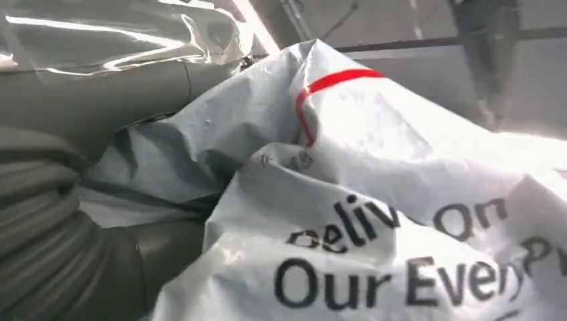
Q: How far from the camera would you say point <398, 75> is? No need to be exact.
A: 2.6 metres
